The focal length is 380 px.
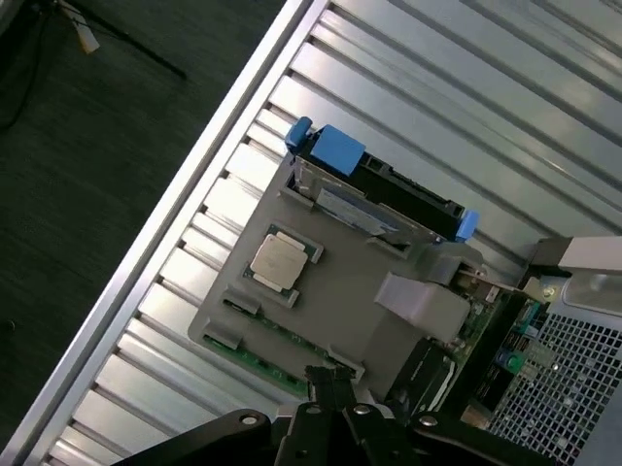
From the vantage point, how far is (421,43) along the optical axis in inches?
15.10

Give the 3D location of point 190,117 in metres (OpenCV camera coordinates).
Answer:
(-0.384, -0.386, 1.228)

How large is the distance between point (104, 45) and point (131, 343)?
124.6 cm

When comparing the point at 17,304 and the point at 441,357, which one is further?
the point at 17,304

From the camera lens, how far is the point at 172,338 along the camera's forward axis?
1.208 feet

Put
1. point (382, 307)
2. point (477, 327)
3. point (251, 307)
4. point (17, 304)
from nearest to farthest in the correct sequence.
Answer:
1. point (477, 327)
2. point (251, 307)
3. point (382, 307)
4. point (17, 304)

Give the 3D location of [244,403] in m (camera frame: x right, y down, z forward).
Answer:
(-0.063, 0.160, 0.367)

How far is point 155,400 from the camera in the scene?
14.35 inches

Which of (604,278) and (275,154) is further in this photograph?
(275,154)

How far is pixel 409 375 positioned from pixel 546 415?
10.0 cm

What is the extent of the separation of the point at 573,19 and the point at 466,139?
16.9 centimetres

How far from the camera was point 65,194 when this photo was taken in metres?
1.206

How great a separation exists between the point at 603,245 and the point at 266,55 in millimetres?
337

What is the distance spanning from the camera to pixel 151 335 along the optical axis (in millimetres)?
367

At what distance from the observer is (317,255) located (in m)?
0.354

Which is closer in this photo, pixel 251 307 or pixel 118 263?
pixel 251 307

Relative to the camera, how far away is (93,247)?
1196 mm

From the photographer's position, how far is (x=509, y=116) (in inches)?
15.15

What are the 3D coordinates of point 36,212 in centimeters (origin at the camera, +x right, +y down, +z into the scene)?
(-86.9, -8.1, 120.1)

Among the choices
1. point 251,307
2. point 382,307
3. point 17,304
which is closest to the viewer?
point 251,307

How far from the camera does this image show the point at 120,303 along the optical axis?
374 mm

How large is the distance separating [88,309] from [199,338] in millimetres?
1044

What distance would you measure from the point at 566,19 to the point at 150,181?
1129mm
